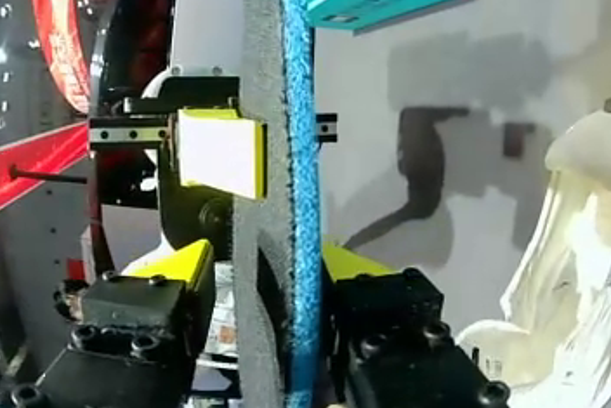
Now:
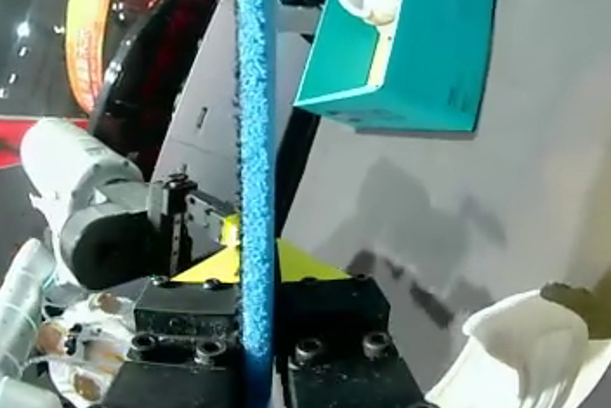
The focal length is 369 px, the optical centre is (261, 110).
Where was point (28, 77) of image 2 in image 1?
[19, 99]
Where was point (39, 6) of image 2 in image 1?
[7, 28]
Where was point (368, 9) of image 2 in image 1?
out of view
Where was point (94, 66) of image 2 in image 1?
[78, 67]
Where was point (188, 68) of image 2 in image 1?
[169, 35]
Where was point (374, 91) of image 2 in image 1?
out of view
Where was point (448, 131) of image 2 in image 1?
out of view
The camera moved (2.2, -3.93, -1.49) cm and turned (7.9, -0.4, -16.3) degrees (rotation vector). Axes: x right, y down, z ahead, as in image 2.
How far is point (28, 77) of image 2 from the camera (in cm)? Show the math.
In image 1: (19, 99)
Lens distortion: too large to triangulate
Estimated depth ≈ 563.9 cm
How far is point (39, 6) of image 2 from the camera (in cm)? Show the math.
In image 1: (7, 28)
Lens distortion: too large to triangulate
Estimated depth ≈ 541.2 cm
